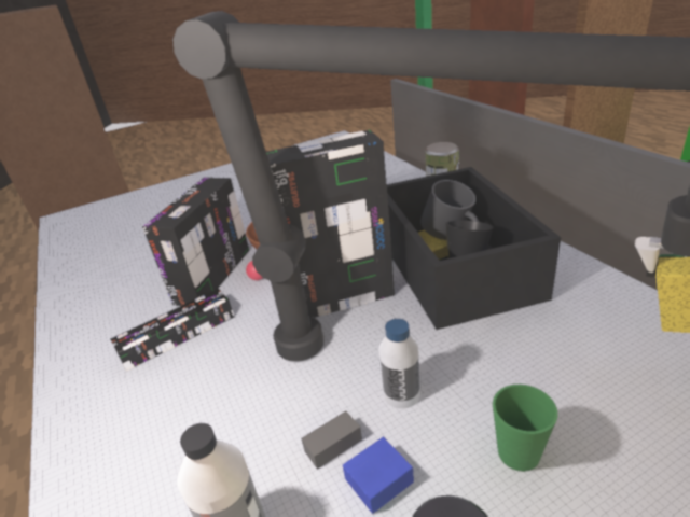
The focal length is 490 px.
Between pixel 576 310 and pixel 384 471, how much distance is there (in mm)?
421

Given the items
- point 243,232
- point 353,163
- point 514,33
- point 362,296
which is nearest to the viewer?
point 514,33

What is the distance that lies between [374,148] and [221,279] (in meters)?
0.417

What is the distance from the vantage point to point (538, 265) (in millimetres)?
751

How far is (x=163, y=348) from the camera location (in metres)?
0.793

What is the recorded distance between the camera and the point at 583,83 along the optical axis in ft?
1.496

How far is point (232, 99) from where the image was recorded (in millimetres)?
550

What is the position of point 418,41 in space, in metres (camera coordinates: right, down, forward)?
(0.071, -0.208, 0.469)

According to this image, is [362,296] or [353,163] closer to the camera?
[353,163]

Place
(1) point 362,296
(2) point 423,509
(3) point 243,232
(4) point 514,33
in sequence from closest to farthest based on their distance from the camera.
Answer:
(2) point 423,509 < (4) point 514,33 < (1) point 362,296 < (3) point 243,232

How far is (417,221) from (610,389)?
1.581 ft

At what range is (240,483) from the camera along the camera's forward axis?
0.458m

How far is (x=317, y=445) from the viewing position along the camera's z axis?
58.7 centimetres

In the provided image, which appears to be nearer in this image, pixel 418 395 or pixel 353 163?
pixel 418 395

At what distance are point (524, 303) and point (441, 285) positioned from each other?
16.0cm

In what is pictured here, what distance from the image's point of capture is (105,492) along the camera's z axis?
59.6 centimetres

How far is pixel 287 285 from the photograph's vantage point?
2.246 feet

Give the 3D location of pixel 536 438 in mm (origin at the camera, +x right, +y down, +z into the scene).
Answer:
(200, 189, 513)

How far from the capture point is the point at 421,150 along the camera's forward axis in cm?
161.4

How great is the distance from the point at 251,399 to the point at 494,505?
34.3cm

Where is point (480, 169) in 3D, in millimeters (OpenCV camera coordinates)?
(381, -250, 1381)

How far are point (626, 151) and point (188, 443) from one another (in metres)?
0.952
